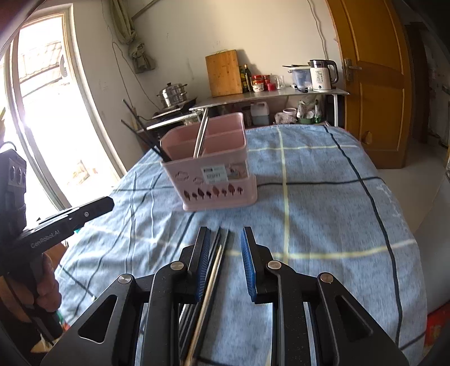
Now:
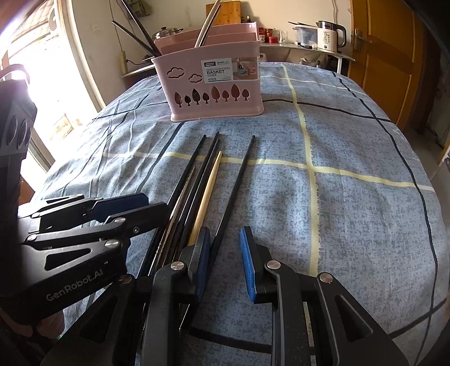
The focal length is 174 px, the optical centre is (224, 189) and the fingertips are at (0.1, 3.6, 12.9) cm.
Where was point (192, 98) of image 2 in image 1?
[198, 195]
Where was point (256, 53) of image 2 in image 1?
[244, 157]
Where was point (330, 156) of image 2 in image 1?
[304, 243]
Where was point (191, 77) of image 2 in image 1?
[195, 179]
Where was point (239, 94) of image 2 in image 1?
[234, 190]
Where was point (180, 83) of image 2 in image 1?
[187, 183]
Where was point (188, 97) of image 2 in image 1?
[195, 193]
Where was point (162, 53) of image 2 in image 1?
[169, 156]
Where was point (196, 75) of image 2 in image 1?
[198, 178]
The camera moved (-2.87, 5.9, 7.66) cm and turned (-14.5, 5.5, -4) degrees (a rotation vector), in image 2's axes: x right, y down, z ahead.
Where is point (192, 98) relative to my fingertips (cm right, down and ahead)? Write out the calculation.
Match in image 1: (198, 195)
Lens distortion: too large to triangulate
Depth ≈ 22.4 cm
Right of the camera ≈ -4.6 cm
Down from the camera ≈ -13.0 cm
From the fingertips = (right, down, depth) − fingertips = (-4.6, -13.0, 22.4) − (0.1, 3.6, 12.9) = (-4.7, -16.6, 9.5) cm
Between the fingers? no
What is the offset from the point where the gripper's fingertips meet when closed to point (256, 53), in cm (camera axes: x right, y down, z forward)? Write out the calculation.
Match in image 1: (244, 157)
Lens distortion: too large to triangulate
Depth ≈ 16.4 cm
Right of the camera ≈ 4.0 cm
Down from the camera ≈ -16.8 cm
From the fingertips = (right, down, depth) − fingertips = (4.0, -16.8, 16.4) − (0.1, 3.6, 12.9) = (3.9, -20.4, 3.5) cm
Between the fingers? no
